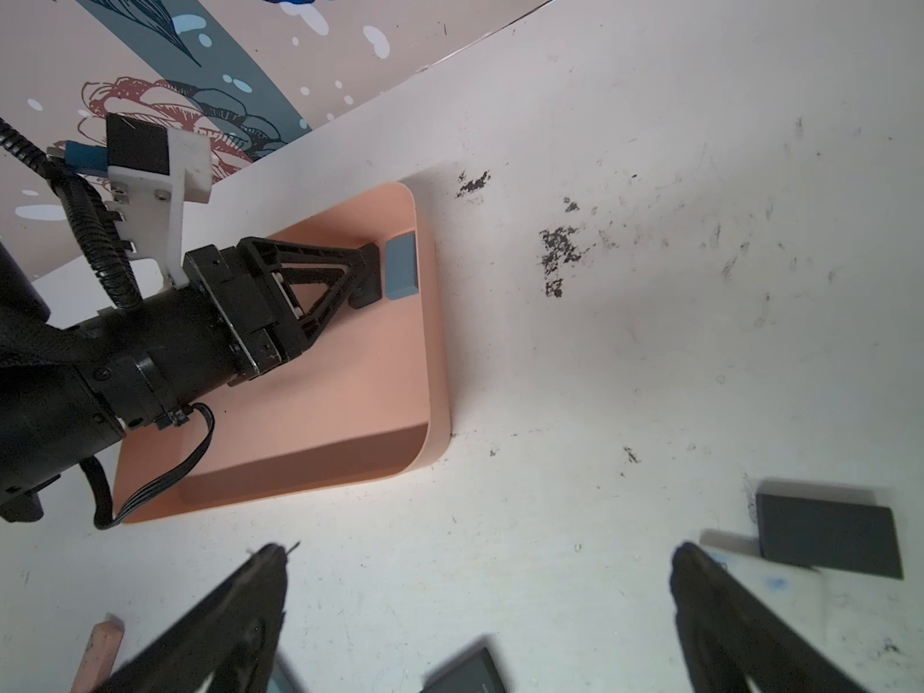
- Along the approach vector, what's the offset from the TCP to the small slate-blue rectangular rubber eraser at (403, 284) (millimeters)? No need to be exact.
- 205 mm
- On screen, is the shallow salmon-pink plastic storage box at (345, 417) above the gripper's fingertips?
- yes
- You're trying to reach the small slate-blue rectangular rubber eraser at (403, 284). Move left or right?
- left
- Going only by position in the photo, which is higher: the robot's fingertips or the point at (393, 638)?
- the robot's fingertips
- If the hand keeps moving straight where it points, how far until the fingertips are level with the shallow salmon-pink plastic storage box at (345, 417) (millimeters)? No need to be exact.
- 163 mm
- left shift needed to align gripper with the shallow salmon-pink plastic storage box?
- yes
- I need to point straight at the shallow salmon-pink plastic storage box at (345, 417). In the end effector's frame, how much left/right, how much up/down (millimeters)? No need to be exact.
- left 97 mm; down 80 mm
